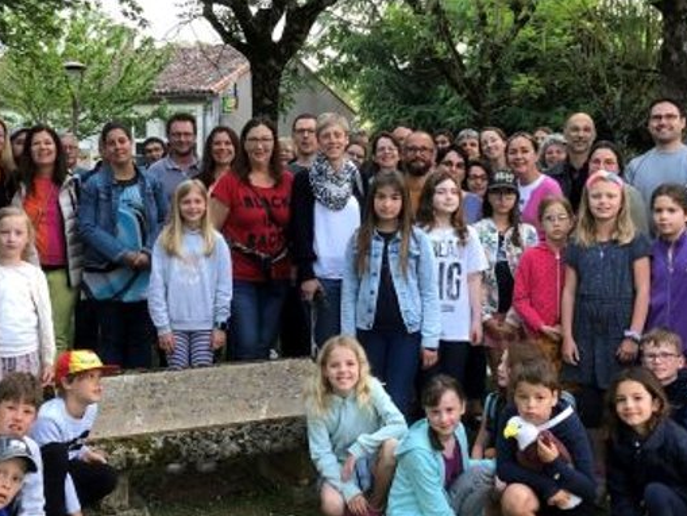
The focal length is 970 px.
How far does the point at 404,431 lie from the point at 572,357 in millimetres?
1040

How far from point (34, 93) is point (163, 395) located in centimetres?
2790

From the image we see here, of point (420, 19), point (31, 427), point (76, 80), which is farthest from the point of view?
point (76, 80)

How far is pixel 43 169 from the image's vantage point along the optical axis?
6.03 m

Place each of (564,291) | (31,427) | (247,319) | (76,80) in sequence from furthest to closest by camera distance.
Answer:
(76,80) > (247,319) > (564,291) > (31,427)

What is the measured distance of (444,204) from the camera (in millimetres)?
5619

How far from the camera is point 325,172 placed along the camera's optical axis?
19.9 feet

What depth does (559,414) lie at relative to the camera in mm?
4520

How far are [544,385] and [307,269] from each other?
2.03m

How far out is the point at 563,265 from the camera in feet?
17.5

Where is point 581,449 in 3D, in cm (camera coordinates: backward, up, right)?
(-448, -89, 110)

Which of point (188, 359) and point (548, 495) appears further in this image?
point (188, 359)

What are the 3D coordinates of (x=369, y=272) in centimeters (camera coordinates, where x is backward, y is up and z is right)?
(-550, -8, 15)

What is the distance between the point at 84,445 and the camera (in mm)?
4574

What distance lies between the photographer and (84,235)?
603 centimetres

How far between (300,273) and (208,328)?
67cm

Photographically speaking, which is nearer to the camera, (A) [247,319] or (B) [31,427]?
(B) [31,427]

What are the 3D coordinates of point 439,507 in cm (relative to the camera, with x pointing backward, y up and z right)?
(-454, -117, 45)

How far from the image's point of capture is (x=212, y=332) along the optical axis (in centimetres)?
595

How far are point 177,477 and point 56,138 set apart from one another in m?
2.24

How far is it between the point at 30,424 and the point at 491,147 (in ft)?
14.9

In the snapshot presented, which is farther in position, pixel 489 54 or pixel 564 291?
pixel 489 54

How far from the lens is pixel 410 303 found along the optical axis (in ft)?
17.9
